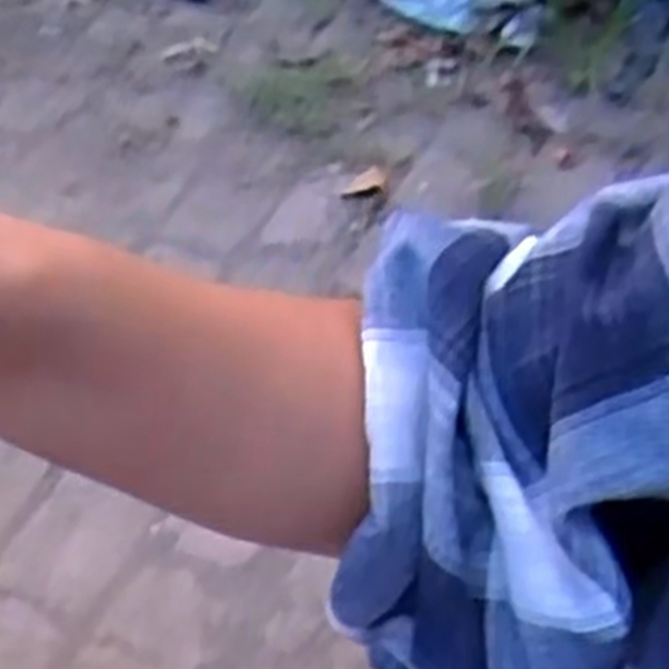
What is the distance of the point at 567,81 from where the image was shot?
150.4cm

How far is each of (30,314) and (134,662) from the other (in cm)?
83.5

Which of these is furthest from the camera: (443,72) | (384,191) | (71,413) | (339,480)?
(443,72)

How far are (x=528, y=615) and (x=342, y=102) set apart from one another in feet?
3.853

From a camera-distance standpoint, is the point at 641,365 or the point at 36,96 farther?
the point at 36,96

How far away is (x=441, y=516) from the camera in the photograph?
0.362m

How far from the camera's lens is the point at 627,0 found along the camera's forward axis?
4.734ft

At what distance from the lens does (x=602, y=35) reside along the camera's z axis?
57.36 inches

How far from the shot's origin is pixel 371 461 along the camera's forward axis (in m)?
0.372

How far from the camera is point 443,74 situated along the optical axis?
5.018 ft

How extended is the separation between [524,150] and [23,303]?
3.958 feet

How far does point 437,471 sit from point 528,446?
0.030 metres

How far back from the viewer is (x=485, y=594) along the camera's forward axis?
390mm

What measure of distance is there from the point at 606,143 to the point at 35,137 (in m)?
0.720

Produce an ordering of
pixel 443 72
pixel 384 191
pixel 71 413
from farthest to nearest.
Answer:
pixel 443 72 → pixel 384 191 → pixel 71 413

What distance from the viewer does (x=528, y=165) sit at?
55.11 inches

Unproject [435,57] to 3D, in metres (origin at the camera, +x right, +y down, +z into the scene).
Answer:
(0.131, -0.358, 1.540)

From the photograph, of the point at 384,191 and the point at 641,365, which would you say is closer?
the point at 641,365

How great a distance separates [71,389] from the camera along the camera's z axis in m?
0.299

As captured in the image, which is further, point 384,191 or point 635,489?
point 384,191

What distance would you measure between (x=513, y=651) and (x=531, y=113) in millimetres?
1163

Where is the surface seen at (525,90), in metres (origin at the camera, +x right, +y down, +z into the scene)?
(0.243, -0.310, 1.512)

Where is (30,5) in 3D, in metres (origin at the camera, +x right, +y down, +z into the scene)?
(-0.434, -0.470, 1.702)
